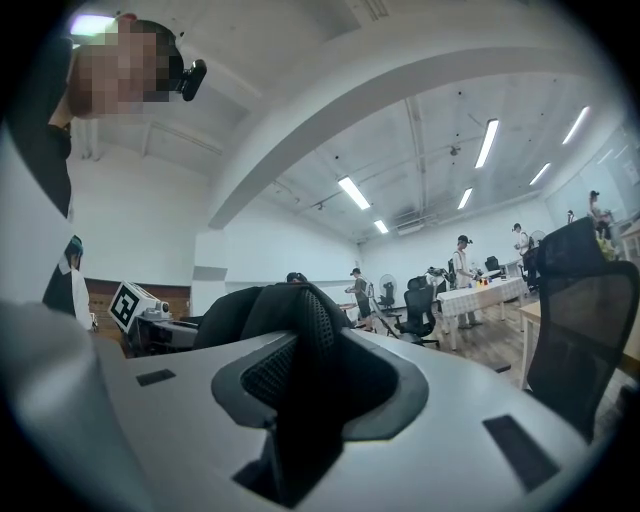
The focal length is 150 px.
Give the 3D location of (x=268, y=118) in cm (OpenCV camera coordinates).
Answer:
(-46.7, -123.0, 103.9)

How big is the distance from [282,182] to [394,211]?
3.799m

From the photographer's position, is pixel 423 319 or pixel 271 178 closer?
pixel 271 178

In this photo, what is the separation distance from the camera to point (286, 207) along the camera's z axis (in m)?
3.287

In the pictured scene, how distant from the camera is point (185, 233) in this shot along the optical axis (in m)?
1.491

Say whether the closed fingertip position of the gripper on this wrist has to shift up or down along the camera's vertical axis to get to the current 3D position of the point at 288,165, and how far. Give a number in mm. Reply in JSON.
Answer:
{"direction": "up", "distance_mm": 763}

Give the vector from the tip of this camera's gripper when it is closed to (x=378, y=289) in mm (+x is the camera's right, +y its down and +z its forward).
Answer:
(2297, 1273, 5636)

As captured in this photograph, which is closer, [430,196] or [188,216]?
[188,216]

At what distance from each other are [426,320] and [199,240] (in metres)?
3.115

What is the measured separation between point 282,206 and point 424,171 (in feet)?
11.324

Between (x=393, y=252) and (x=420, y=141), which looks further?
(x=393, y=252)

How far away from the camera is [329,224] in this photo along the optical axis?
4709mm

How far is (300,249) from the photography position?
3.373m

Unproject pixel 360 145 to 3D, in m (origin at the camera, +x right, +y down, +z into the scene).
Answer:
(0.698, -1.950, 2.282)

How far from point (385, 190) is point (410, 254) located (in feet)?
9.452

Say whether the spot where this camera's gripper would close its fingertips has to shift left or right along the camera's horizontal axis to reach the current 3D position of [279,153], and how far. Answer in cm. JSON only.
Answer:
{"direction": "left", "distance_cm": 28.9}

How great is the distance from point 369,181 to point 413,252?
3.471m

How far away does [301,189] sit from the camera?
3.056m

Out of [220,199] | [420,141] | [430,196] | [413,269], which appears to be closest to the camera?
[220,199]

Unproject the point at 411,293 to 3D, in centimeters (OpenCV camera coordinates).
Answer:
(123.8, 51.1, 186.5)

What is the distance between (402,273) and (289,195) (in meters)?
4.839

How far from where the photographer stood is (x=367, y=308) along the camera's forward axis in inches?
133.56

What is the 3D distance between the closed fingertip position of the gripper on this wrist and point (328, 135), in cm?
115.1

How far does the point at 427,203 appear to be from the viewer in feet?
14.342

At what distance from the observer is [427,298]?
1829 millimetres

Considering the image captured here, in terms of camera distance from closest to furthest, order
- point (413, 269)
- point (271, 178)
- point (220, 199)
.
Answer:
point (271, 178) < point (220, 199) < point (413, 269)

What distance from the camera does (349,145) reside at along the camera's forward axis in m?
2.268
